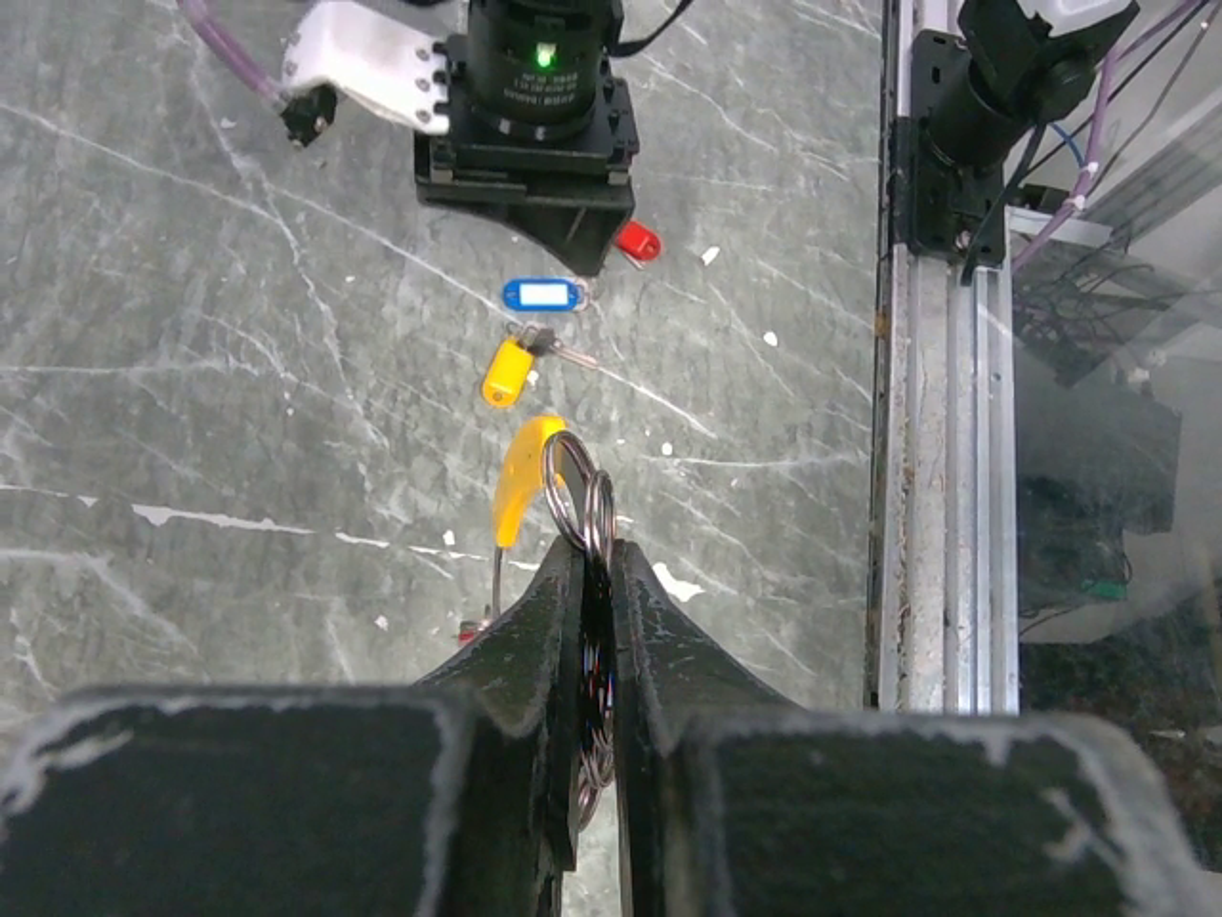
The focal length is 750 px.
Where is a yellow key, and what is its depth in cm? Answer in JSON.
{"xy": [510, 363], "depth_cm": 46.3}
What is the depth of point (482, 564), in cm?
43.4
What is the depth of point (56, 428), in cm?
42.3
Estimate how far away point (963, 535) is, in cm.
47.7
